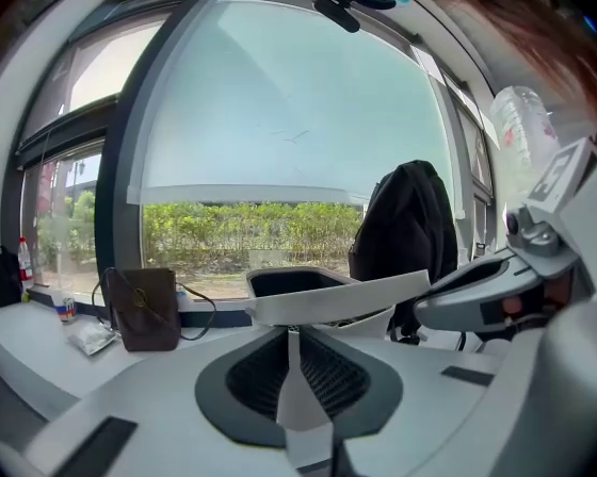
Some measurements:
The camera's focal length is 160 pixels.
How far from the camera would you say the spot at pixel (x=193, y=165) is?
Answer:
0.401 meters
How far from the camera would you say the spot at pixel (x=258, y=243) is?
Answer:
0.510 meters
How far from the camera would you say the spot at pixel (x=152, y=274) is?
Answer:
0.274 meters
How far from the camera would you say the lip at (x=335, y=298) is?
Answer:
0.100 meters
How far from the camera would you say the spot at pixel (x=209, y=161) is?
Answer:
0.415 meters
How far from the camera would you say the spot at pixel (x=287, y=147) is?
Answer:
0.481 meters
